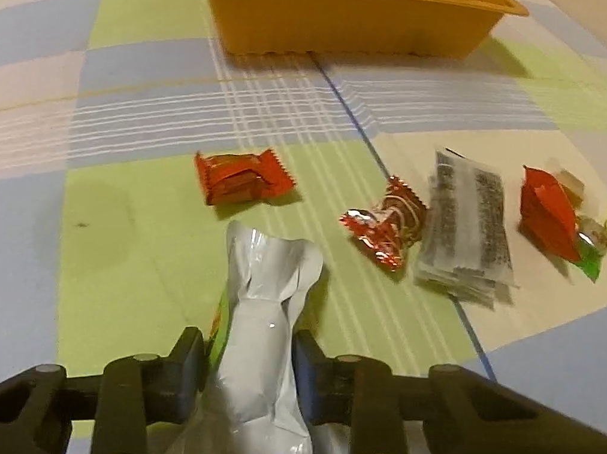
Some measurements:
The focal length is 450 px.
In this photo, the way the red packet at column 244, row 178 must go, left or right, to reach the orange tray at column 352, row 26 is right.
Horizontally in the image, the dark seaweed packet at column 465, row 229 is, relative to the long silver snack packet at column 262, row 331, to the right.
If the robot picked up the red packet at column 244, row 178, it would carry it to the red-and-white sweet by moving it to the right in the frame.
Considering only the image's vertical axis, the way the long silver snack packet at column 262, row 331 lies from the red-and-white sweet is down.
